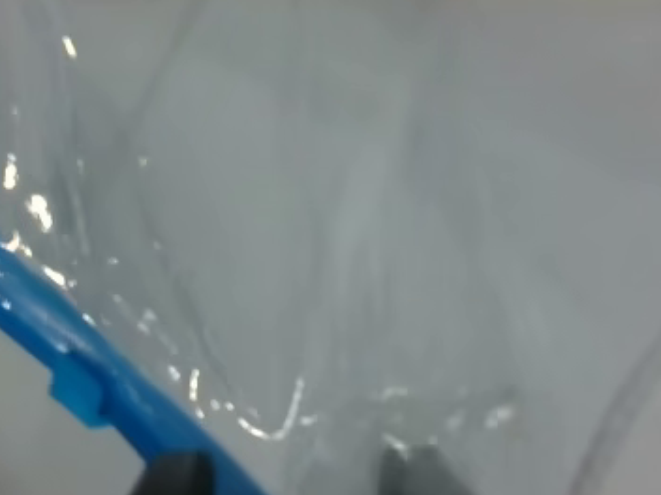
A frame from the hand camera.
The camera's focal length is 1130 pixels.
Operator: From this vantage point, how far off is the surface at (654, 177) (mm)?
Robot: about 166 mm
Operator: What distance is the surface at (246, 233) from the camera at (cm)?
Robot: about 26.5 cm
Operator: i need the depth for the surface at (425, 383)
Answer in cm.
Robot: about 22.3 cm
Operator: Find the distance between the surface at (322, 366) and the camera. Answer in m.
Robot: about 0.246 m
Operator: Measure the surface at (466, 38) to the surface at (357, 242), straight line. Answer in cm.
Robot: about 5.6 cm
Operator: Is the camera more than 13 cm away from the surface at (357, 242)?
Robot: yes
